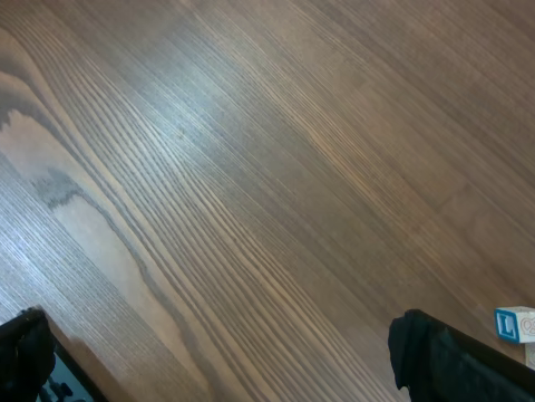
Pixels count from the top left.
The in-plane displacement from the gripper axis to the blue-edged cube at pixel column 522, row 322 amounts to 29.5 cm to the right and 19.3 cm down.
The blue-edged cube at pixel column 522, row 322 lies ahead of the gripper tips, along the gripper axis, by 19.9 cm.
